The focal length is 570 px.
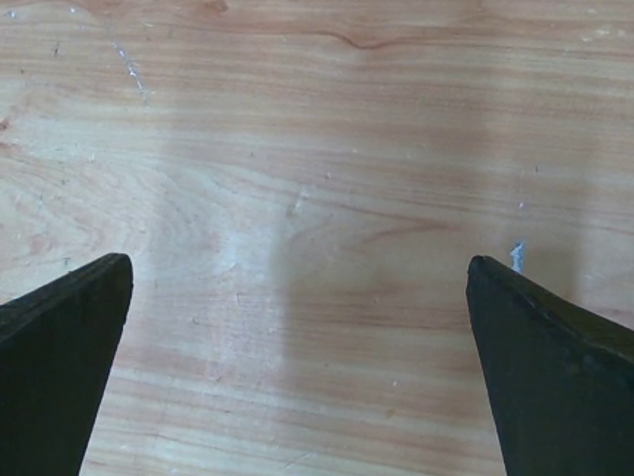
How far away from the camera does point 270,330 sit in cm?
20.7

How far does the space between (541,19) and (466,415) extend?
134 mm

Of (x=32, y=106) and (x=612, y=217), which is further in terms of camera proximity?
(x=32, y=106)

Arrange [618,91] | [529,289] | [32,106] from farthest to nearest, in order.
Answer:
[32,106], [618,91], [529,289]

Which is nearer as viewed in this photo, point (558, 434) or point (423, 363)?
point (558, 434)

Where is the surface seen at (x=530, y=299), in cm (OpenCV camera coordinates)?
(4.1, 1.2, 11.1)

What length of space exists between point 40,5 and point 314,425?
0.20 meters

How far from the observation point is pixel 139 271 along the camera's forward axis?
0.721ft

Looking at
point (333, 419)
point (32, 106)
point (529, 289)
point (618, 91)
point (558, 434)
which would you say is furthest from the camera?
point (32, 106)

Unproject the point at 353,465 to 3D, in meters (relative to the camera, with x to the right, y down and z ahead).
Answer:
(0.013, 0.077, 0.201)

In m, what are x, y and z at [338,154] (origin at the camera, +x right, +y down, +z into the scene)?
(0.008, -0.030, 0.201)

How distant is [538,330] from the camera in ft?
0.34

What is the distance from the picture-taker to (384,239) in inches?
7.77

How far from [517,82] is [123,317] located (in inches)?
5.60

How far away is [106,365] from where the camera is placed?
13.7 cm

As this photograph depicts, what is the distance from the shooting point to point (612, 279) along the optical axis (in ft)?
0.59

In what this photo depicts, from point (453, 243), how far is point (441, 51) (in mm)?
66

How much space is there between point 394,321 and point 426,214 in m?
0.04

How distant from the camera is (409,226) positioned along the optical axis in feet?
0.64

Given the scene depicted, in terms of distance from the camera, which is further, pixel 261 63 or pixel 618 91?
pixel 261 63

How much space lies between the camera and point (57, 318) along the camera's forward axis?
0.11 m

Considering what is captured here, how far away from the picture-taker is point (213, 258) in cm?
21.2

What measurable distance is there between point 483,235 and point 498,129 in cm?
3.6
